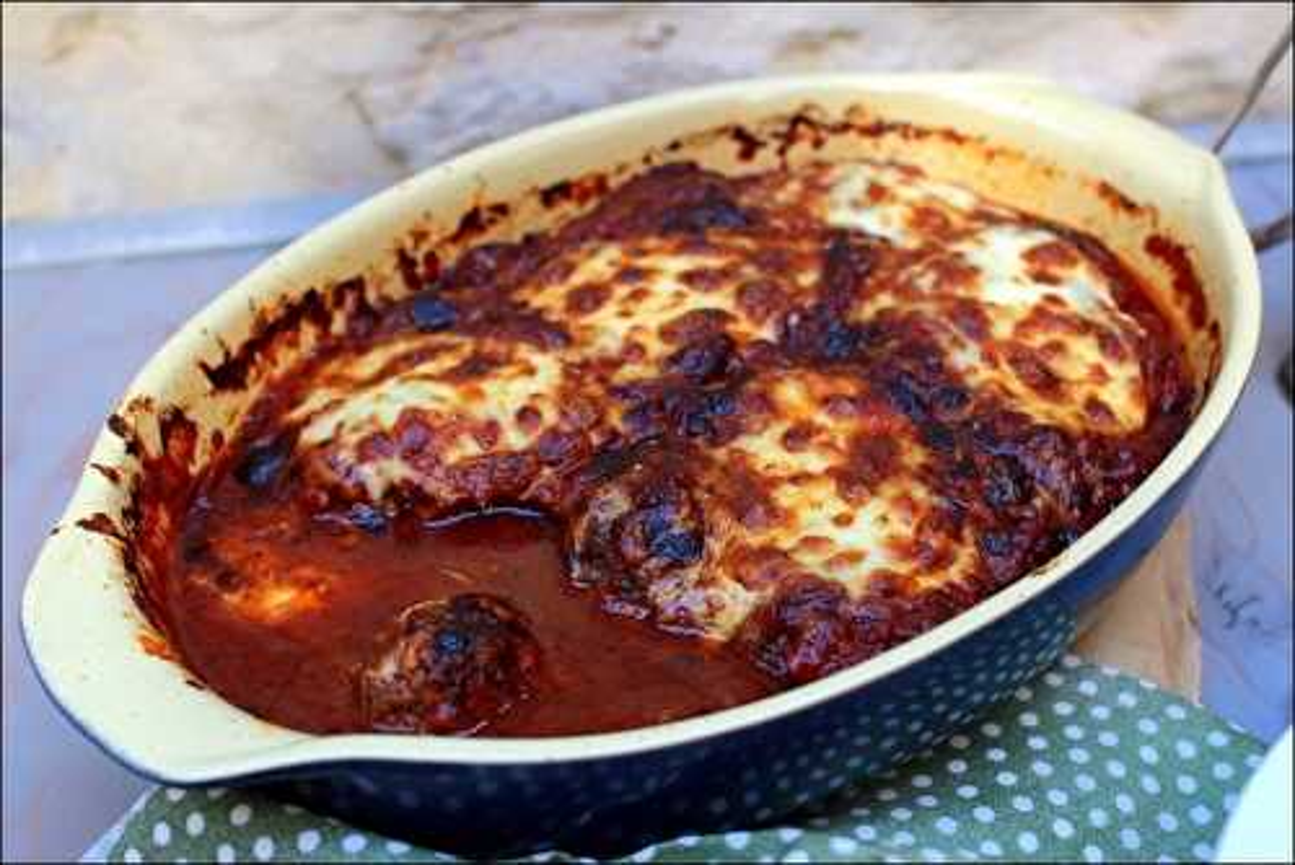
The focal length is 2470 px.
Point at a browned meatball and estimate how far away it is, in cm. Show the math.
Pixel: (451, 666)
Edge pixels: (366, 705), (529, 633)
Apparent size = √((529 − 366)² + (705 − 633)²) = 178 px
Actual size ≈ 4.2 cm
Distance from the camera = focal length × actual size / apparent size = 2470 × 4.2 / 178 = 58.3 cm
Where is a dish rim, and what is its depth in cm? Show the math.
Pixel: (767, 705)
Edge pixels: (42, 674), (1254, 260)
Apparent size = √((1254 − 42)² + (674 − 260)²) = 1281 px
Actual size ≈ 29.0 cm
Distance from the camera = focal length × actual size / apparent size = 2470 × 29.0 / 1281 = 55.9 cm
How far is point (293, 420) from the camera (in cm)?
66.9
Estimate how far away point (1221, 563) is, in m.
0.74
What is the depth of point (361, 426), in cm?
64.9
